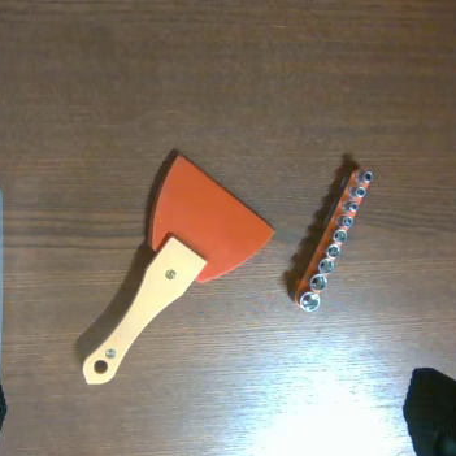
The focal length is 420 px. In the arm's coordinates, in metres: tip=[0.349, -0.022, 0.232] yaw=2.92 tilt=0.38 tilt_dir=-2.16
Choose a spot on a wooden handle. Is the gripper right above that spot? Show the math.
Wooden handle: at (176, 265)
Going straight down, the gripper lands at: (158, 257)
Error right in the picture ≈ 0.014 m
Error up in the picture ≈ -0.006 m
Picture right, in the arm's axes = (cos(yaw), sin(yaw)) = (cos(2.92), sin(2.92)) = (-0.976, 0.220)
Picture up, in the arm's axes = (-sin(yaw), cos(yaw)) = (-0.220, -0.976)
Move = error right × picture right + error up × picture up = 0.014 × (-0.976, 0.220) + (-0.006) × (-0.220, -0.976) = (-0.012, 0.009) m
Target = tip + move = (0.349, -0.022) + (-0.012, 0.009) = (0.337, -0.013) m
Length of the move = √((-0.012)² + 0.009²) = 0.015 m
Lined up (within 0.02 m)? 0.015 < 0.02, so yes
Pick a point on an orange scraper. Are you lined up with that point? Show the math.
Orange scraper: at (208, 233)
Going straight down, the gripper lands at: (158, 257)
Error right in the picture ≈ 0.039 m
Error up in the picture ≈ 0.018 m
Picture right, in the arm's axes = (cos(yaw), sin(yaw)) = (cos(2.92), sin(2.92)) = (-0.976, 0.220)
Picture up, in the arm's axes = (-sin(yaw), cos(yaw)) = (-0.220, -0.976)
Move = error right × picture right + error up × picture up = 0.039 × (-0.976, 0.220) + 0.018 × (-0.220, -0.976) = (-0.042, -0.009) m
Target = tip + move = (0.349, -0.022) + (-0.042, -0.009) = (0.307, -0.031) m
Length of the move = √((-0.042)² + (-0.009)²) = 0.043 m
Lined up (within 0.02 m)? 0.043 ≥ 0.02, so no
